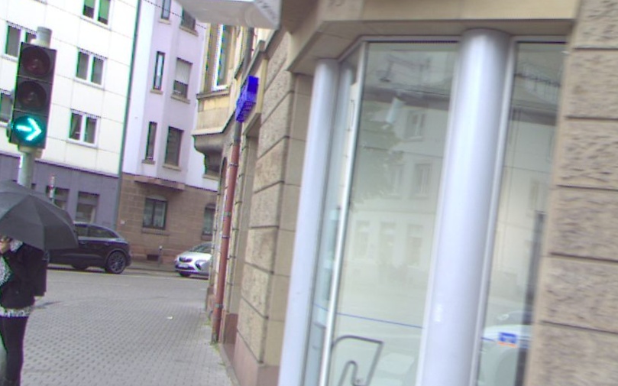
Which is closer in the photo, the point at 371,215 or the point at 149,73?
the point at 371,215

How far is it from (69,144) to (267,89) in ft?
95.3

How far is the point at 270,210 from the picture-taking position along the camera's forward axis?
7.26 meters

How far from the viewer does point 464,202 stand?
4.66 m

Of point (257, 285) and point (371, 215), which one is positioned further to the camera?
point (257, 285)

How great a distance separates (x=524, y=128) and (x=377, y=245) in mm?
1676

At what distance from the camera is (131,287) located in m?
22.8

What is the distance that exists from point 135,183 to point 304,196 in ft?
111

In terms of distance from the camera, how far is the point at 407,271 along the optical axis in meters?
6.87

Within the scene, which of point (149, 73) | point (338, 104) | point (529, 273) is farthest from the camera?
point (149, 73)

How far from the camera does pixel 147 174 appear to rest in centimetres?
3907

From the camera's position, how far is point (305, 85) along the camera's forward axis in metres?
6.90

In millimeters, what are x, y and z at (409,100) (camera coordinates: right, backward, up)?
(930, -7005, 816)

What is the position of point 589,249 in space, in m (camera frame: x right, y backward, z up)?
(1.57, -4.05, -0.29)

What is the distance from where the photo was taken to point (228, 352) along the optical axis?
35.0 feet

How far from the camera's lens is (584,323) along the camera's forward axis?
4.02m

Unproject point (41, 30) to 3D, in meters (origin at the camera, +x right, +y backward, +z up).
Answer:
(-2.19, -7.22, 1.29)

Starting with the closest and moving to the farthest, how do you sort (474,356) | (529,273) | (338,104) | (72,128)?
1. (474,356)
2. (338,104)
3. (529,273)
4. (72,128)

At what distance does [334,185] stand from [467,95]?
1697 millimetres

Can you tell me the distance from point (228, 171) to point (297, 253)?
8486 millimetres

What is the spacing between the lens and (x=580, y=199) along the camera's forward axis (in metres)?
4.11

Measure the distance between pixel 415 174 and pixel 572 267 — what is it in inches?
116
